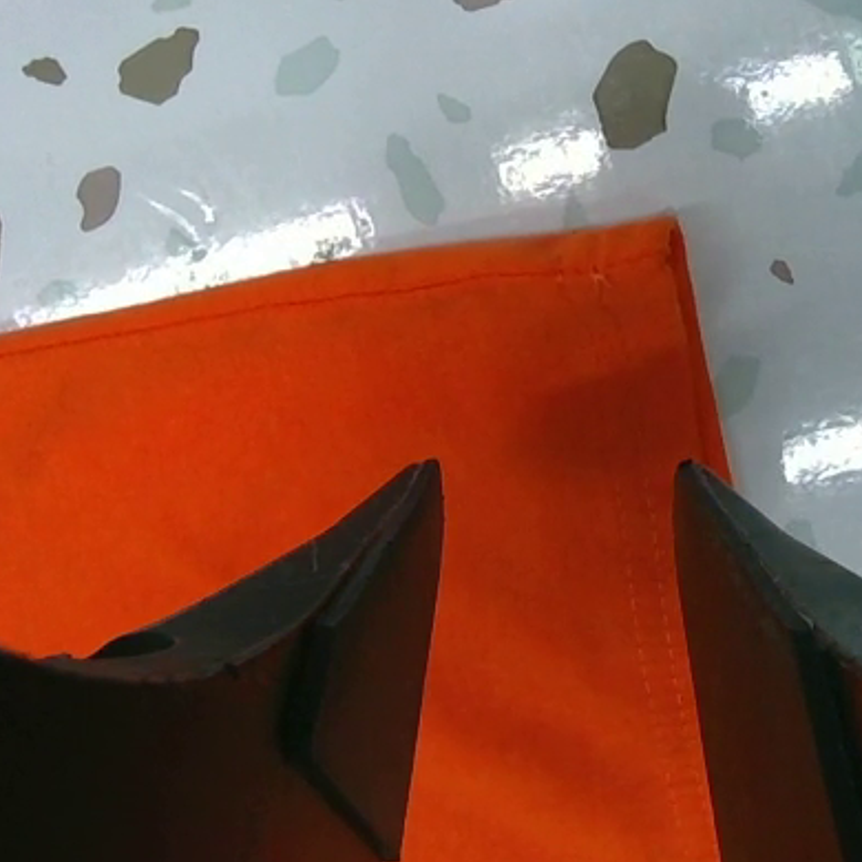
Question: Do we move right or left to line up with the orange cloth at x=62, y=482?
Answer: left

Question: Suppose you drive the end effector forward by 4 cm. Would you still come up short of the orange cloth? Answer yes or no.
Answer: no

